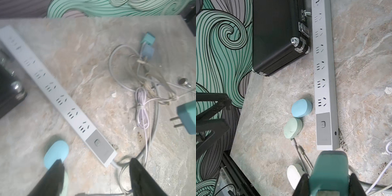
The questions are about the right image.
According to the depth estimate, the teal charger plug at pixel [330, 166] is 80 millimeters from the camera.
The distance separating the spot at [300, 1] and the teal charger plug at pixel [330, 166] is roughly 452 millimeters.
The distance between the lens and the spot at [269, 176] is 442 millimeters.
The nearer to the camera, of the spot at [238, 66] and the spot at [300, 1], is the spot at [300, 1].
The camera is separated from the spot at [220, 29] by 589 millimeters.
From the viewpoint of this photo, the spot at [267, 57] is 437 millimeters away.
